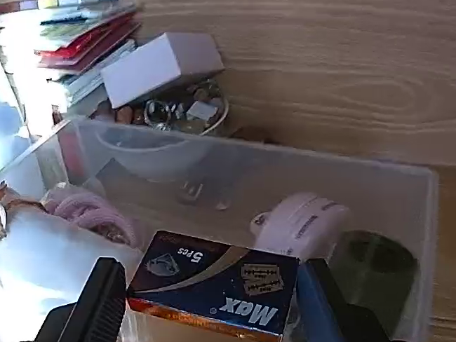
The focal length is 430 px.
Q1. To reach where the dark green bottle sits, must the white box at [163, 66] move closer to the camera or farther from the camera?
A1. closer

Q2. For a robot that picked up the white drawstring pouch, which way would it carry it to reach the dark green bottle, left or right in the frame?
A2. right

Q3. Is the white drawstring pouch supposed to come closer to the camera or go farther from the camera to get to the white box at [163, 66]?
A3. farther

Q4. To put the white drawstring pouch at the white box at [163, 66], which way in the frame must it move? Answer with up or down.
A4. up

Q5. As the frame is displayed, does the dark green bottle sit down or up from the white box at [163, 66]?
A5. down

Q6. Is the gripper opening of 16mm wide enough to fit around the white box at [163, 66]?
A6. nope

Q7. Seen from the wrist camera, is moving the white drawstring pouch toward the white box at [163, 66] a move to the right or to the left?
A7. right

